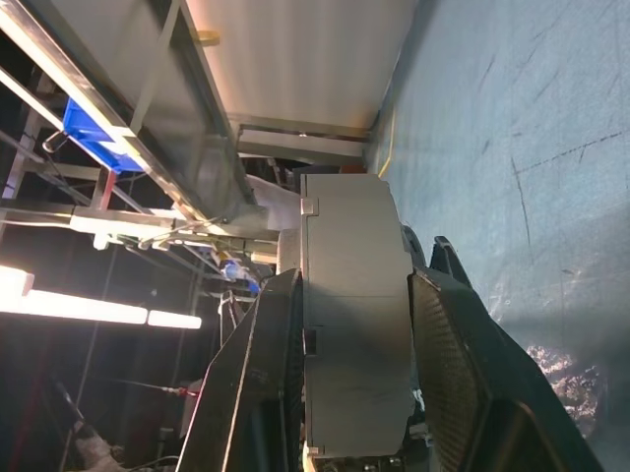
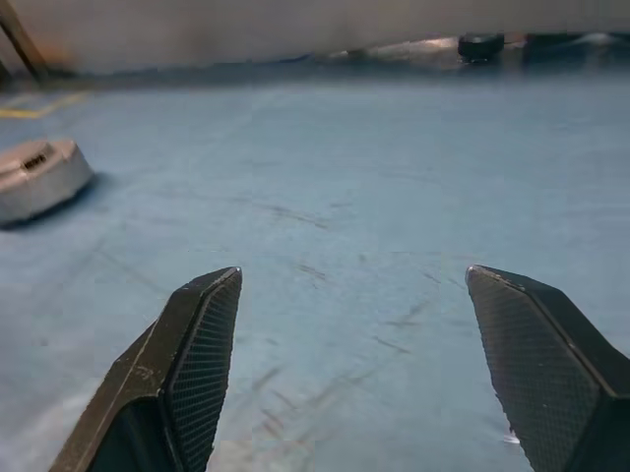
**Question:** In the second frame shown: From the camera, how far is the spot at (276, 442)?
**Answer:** 0.16 metres.

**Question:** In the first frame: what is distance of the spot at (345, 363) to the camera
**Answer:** 0.09 metres.

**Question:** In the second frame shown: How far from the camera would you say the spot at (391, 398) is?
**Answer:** 0.16 metres.

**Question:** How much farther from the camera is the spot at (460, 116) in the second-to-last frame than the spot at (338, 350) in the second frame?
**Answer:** 0.14 metres.

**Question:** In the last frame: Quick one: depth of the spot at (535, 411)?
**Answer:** 0.07 metres.

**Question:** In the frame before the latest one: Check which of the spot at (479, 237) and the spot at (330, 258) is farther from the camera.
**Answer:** The spot at (479, 237).

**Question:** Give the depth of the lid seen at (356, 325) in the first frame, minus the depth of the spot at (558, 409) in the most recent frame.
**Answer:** 0.02 metres.

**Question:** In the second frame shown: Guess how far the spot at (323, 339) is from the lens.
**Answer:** 0.19 metres.

